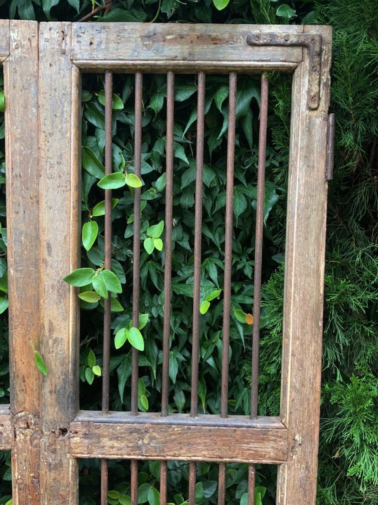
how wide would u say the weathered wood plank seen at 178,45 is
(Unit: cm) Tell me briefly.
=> 7.4 cm, roughly.
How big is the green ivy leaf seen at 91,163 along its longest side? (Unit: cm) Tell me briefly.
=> close to 6.6 cm
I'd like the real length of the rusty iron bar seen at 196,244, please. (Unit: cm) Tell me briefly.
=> Estimated 61.7 cm.
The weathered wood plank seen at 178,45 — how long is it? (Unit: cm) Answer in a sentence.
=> I'd say 39.7 cm.
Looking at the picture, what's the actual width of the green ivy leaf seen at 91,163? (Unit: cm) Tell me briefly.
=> Just about 3.1 cm.
